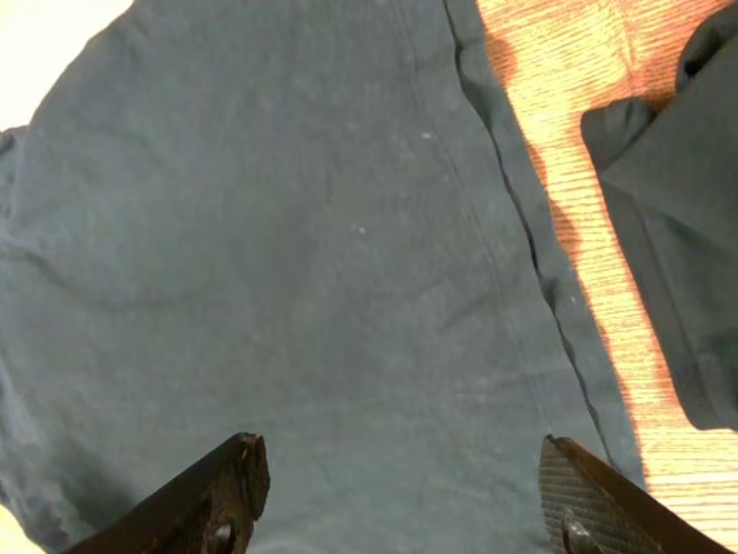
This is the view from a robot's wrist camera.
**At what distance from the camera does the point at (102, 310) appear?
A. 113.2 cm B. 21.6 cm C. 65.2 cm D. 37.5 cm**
D

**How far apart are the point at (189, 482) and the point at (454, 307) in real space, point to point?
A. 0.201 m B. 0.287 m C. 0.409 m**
A

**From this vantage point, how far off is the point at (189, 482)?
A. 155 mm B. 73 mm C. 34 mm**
B

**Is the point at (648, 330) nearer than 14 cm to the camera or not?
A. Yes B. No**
B

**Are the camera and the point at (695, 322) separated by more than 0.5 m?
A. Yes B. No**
B

